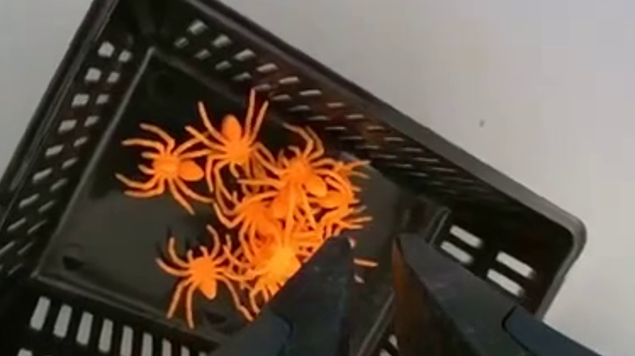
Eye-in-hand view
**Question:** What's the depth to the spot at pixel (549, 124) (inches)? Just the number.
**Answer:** 9.0

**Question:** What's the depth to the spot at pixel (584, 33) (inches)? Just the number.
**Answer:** 8.9

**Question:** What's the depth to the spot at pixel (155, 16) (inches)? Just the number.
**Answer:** 5.5

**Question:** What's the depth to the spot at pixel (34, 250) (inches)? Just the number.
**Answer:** 6.6

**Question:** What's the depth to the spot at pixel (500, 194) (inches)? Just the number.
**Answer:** 6.4

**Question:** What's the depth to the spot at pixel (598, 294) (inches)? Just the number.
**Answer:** 10.3

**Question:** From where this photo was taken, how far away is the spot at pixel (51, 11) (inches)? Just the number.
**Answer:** 6.3

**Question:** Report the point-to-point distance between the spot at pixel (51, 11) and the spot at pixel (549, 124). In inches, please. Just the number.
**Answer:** 7.5

